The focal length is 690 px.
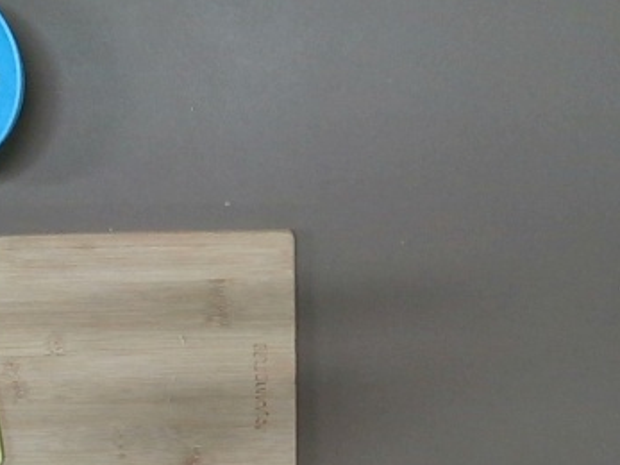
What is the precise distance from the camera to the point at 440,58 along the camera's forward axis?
0.519 m

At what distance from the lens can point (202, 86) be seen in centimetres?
50.4

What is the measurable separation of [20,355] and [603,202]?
0.451 meters

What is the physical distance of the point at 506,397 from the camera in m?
0.552

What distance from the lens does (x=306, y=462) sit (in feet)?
1.775

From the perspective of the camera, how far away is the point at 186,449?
518mm

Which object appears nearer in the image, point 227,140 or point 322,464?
point 227,140

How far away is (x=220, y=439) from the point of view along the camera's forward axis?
519 millimetres

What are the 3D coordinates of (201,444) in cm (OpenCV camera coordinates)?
(-8.4, 16.3, 51.8)

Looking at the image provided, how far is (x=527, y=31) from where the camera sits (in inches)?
20.62

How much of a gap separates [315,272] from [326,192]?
0.199 ft

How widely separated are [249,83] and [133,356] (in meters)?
0.219

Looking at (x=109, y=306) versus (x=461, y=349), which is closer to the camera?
(x=109, y=306)

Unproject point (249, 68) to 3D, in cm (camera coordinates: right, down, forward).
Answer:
(-4.5, -11.7, 50.6)

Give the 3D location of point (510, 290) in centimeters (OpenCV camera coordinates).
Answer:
(15.1, 4.5, 54.3)

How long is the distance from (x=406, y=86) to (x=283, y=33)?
0.319 feet

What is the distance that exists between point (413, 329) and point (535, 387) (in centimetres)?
10.8

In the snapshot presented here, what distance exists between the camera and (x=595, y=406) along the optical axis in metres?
0.560

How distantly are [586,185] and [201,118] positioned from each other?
0.291m

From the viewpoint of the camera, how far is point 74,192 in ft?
1.646

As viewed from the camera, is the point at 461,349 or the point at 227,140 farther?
the point at 461,349
